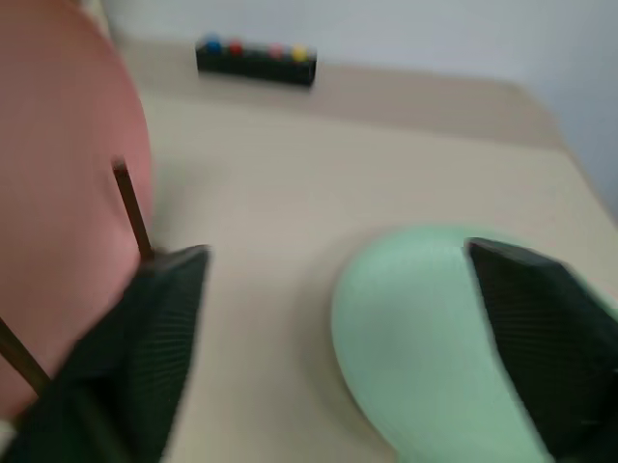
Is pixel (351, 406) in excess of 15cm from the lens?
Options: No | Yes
Yes
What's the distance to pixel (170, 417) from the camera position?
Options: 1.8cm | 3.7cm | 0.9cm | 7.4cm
7.4cm
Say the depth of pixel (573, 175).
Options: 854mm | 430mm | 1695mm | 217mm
430mm
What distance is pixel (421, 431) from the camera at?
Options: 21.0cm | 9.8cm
21.0cm
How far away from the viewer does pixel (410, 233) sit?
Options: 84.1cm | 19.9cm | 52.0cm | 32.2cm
32.2cm
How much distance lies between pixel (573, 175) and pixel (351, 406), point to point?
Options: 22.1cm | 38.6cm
38.6cm
